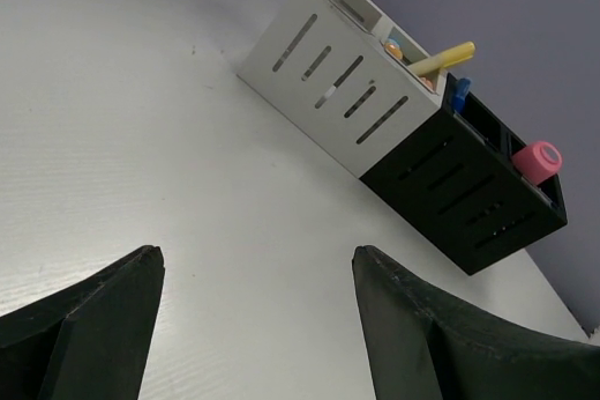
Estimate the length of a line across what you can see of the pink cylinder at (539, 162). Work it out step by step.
Actual size ~ 4.1 cm
Opposite edges: (528, 145), (548, 177)
Apparent size = sqrt((548 - 528)**2 + (177 - 145)**2) = 38 px
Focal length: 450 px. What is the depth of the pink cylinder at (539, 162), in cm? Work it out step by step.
Depth = focal length * actual size / apparent size = 450 * 4.1 / 38 = 48.6 cm
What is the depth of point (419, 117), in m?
0.467
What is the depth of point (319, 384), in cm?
34.5
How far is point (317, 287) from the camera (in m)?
0.403
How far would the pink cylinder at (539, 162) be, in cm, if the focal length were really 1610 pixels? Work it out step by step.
Depth = focal length * actual size / apparent size = 1610 * 4.1 / 38 = 173.7 cm
